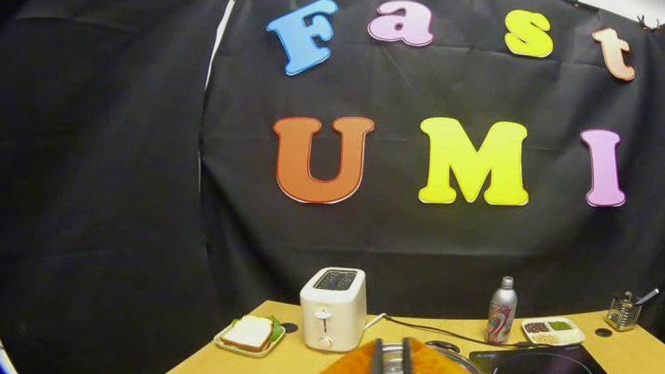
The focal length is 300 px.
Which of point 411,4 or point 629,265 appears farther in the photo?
point 411,4

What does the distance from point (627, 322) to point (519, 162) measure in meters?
0.623

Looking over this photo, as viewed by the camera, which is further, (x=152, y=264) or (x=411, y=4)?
(x=411, y=4)

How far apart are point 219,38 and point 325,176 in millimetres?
794

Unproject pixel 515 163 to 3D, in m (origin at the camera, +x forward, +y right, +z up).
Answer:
(0.780, 0.544, 0.094)

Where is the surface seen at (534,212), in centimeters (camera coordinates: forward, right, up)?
(73.9, 59.6, -7.8)

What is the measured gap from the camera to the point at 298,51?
95.6 centimetres

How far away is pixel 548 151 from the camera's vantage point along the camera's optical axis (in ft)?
2.457

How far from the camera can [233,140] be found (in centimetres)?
95.6

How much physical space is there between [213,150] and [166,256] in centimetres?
41.9

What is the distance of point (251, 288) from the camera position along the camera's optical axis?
93.0 cm

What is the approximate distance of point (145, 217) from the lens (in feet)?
2.579

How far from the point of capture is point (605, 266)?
0.622 metres

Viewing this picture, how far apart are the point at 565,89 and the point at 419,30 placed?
56.1cm

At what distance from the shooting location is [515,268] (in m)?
0.731

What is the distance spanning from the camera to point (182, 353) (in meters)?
0.779

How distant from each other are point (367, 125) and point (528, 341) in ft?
2.634

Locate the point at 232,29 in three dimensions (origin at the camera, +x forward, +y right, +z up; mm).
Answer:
(999, -439, 709)

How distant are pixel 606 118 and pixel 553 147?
278 mm

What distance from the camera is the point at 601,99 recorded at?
2.265 ft

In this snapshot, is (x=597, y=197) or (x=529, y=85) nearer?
(x=597, y=197)
